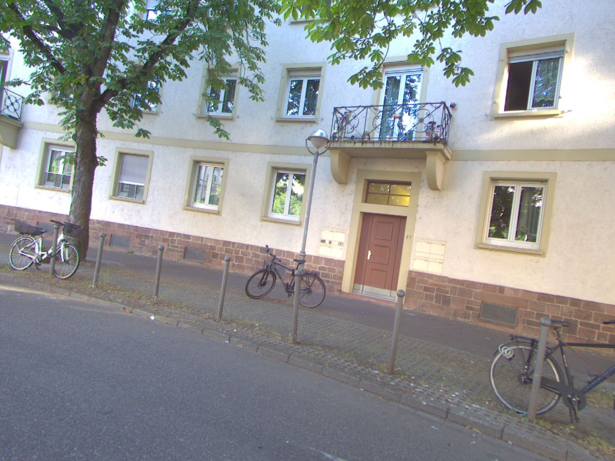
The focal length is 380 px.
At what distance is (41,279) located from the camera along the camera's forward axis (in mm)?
7775

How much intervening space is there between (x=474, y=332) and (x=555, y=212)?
3.08 metres

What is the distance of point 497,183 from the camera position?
8815 millimetres

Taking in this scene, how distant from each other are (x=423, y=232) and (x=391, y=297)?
190 cm

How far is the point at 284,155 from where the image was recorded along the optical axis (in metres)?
11.7

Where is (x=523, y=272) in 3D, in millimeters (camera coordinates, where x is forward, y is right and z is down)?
(8151, 4812, 905)

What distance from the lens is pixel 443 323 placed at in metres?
8.32

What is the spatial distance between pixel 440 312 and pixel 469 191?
2.91m

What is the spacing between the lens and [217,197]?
525 inches

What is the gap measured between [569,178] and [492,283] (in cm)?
269

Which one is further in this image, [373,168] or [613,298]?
[373,168]

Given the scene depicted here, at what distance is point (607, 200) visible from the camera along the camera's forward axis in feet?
24.2

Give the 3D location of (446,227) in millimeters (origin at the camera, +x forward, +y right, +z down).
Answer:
(9245, 3459, -67)

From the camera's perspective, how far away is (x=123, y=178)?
14.0 metres

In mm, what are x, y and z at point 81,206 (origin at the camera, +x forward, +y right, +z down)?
(9983, -5677, -573)

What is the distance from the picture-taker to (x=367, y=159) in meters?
10.5

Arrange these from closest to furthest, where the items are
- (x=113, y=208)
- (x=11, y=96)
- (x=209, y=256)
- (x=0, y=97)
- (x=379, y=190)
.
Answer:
(x=379, y=190) < (x=209, y=256) < (x=113, y=208) < (x=11, y=96) < (x=0, y=97)

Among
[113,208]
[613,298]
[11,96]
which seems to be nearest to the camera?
[613,298]

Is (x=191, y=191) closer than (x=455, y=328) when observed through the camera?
No

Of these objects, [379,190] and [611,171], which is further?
[379,190]

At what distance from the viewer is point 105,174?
46.0ft

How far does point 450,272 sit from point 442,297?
61 cm

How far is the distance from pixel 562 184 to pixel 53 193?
16.1 m
